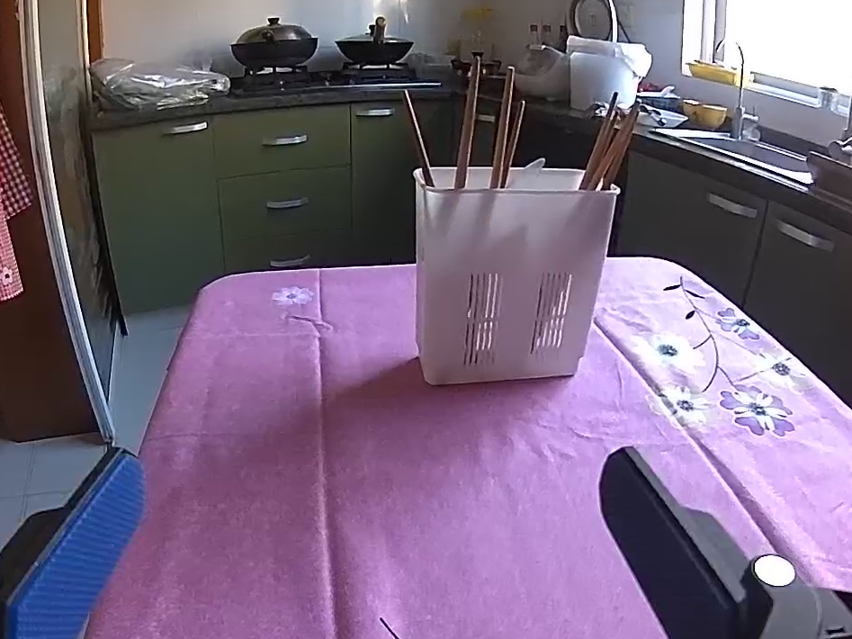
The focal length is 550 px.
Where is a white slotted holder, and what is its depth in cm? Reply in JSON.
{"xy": [509, 265], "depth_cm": 37.9}
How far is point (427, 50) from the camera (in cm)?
234.4
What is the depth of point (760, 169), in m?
0.861
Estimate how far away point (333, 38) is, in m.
2.162
